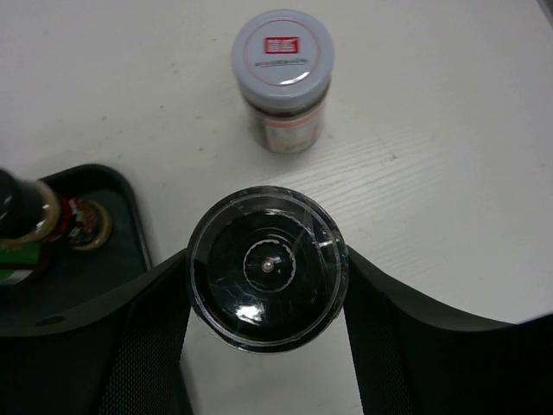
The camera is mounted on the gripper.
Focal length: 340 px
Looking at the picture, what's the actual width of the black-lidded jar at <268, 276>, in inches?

Around 2.3 in, I'd say.

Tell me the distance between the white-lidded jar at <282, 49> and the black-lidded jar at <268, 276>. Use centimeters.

Around 14.3 cm.

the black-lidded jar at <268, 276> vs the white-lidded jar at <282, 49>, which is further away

The white-lidded jar.

